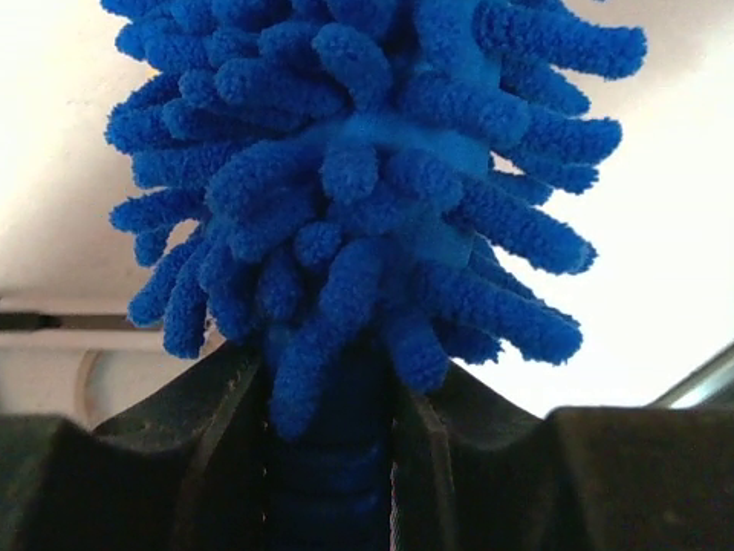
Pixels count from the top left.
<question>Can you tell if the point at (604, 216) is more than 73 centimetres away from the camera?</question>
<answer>Nope.</answer>
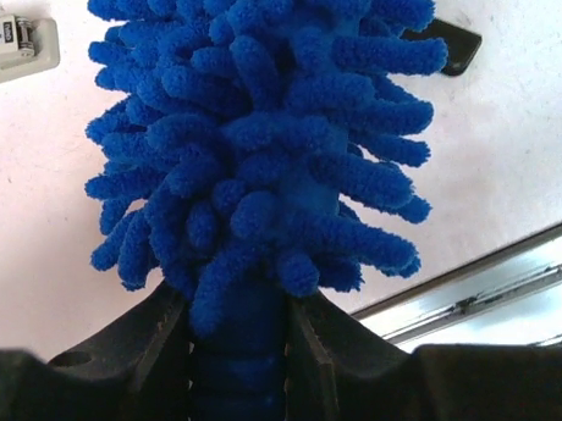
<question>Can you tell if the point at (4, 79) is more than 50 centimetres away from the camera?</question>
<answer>Nope.</answer>
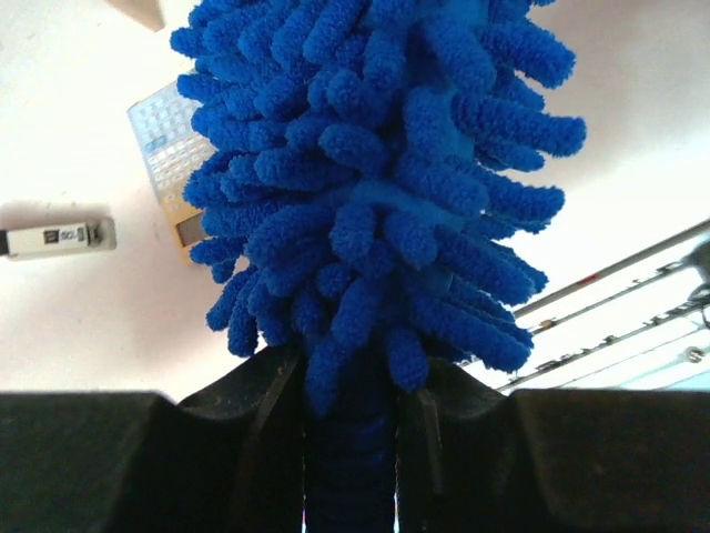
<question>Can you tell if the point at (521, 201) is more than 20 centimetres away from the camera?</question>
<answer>Nope.</answer>
